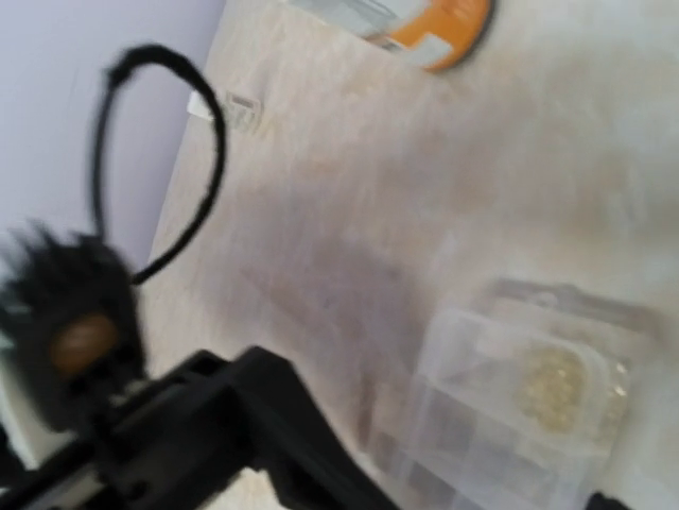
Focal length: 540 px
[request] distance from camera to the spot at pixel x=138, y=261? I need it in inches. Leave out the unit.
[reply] 31.8
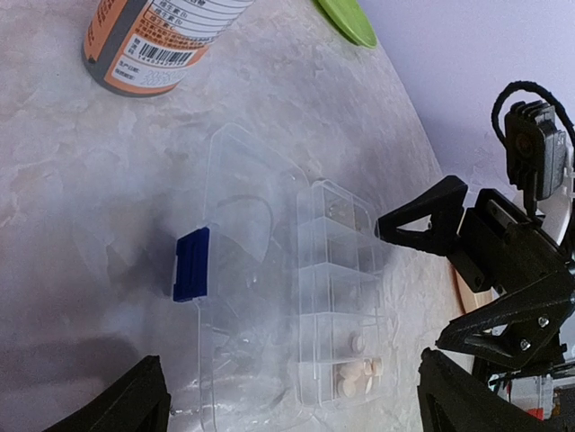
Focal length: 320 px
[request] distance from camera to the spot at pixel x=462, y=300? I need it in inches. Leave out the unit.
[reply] 15.9
